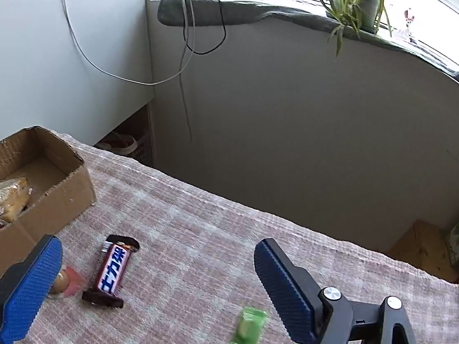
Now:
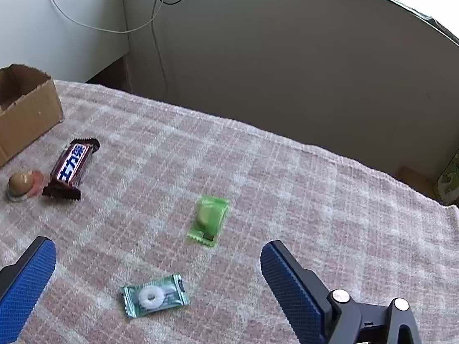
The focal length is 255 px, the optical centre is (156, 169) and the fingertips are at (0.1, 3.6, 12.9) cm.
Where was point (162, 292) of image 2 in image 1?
out of view
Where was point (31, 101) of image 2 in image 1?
[63, 190]
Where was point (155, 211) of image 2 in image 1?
[198, 323]
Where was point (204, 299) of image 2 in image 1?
out of view
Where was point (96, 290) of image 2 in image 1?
out of view
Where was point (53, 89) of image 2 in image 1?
[86, 173]
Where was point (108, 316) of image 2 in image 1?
out of view
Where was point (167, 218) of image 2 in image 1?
[209, 330]
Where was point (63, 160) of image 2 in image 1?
[103, 265]
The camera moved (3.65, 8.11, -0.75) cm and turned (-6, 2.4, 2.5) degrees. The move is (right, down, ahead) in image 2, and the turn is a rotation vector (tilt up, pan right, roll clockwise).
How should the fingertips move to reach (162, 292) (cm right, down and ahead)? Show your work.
In image 1: out of view, so can't triangulate
Estimated depth ≈ 17.0 cm
Right of the camera ≈ 0.5 cm
Down from the camera ≈ 9.0 cm
From the fingertips = (right, down, depth) − fingertips = (0.5, 9.0, 17.0) − (0.1, 3.6, 12.9) = (0.4, 5.4, 4.1) cm
Is that point where the fingertips would close? no
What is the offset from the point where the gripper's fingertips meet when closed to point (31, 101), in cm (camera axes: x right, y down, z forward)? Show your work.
In image 1: (63, 190)
Lens distortion: too large to triangulate
Estimated depth ≈ 27.1 cm
Right of the camera ≈ -14.9 cm
Down from the camera ≈ -8.1 cm
From the fingertips = (right, down, depth) − fingertips = (-14.9, -8.1, 27.1) − (0.1, 3.6, 12.9) = (-15.0, -11.7, 14.2) cm
Is that point where the fingertips would close? no
